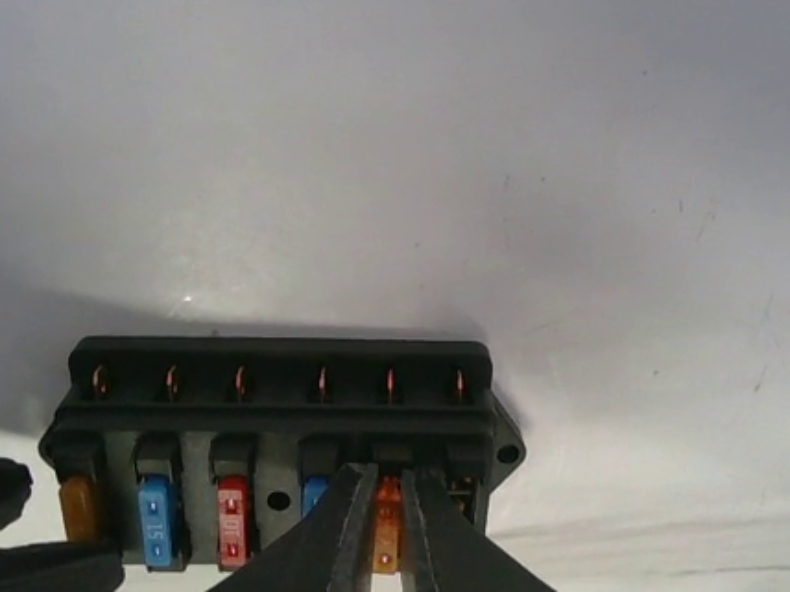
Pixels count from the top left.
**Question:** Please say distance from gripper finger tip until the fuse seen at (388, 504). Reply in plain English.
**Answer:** Approximately 0.3 in.

